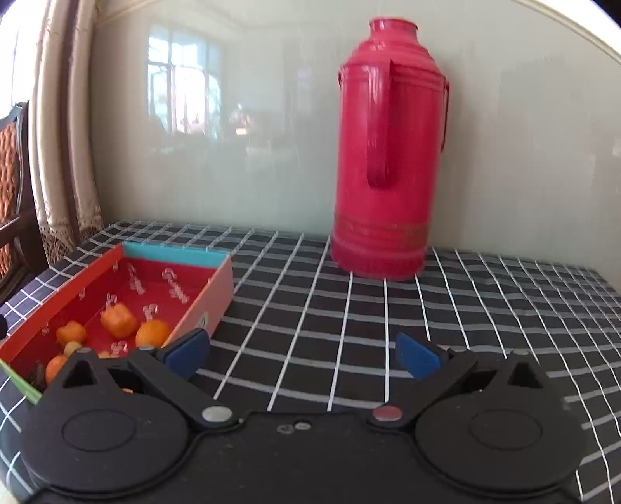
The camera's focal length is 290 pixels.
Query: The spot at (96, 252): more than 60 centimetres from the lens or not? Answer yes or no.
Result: No
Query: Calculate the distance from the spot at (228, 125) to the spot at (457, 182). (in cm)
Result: Roughly 42.3 centimetres
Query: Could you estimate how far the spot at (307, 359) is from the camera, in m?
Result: Roughly 0.254 metres
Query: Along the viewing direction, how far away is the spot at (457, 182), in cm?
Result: Roughly 43.6 centimetres
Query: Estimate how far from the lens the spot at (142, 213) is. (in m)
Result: Roughly 0.589 metres
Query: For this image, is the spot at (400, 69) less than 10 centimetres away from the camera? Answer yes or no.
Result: No
